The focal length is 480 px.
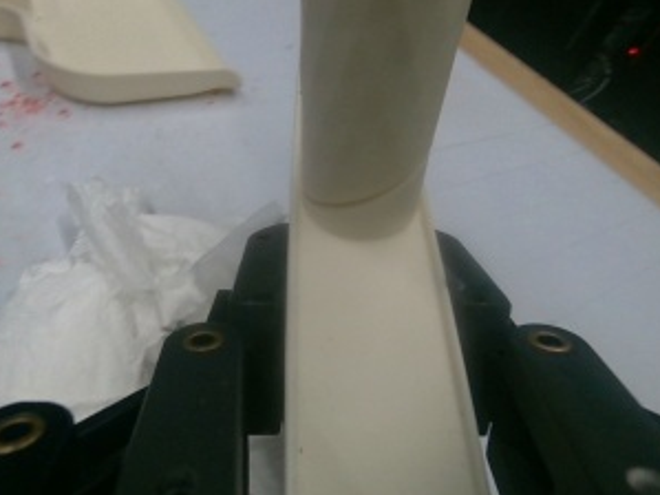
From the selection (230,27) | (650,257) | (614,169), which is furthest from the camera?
(614,169)

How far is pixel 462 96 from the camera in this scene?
348 millimetres

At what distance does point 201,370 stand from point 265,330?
17 millimetres

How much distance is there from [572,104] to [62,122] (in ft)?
1.303

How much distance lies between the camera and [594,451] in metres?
0.053

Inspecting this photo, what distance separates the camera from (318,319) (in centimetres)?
8.1

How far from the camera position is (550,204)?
0.285 meters

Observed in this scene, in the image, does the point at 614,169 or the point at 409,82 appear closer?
the point at 409,82

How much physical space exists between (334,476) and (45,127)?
0.230m

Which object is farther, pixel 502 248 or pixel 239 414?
pixel 502 248

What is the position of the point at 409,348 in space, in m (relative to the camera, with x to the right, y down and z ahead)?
(0.013, 0.016, 0.077)

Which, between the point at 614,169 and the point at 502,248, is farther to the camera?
the point at 614,169

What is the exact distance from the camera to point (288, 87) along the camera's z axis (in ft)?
0.982

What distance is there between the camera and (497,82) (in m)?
0.378

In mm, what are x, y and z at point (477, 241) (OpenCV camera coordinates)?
(75, -3, 247)

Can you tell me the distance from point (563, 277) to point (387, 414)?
0.678ft

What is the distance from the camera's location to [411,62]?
0.071m

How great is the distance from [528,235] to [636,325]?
0.066 metres

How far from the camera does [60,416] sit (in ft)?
0.194

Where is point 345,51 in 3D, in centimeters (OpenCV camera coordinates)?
(0.2, -2.9, 7.1)

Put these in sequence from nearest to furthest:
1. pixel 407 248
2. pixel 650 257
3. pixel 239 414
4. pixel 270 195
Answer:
pixel 239 414 < pixel 407 248 < pixel 270 195 < pixel 650 257

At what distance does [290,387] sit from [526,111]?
13.51 inches

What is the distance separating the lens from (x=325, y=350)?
7.7cm
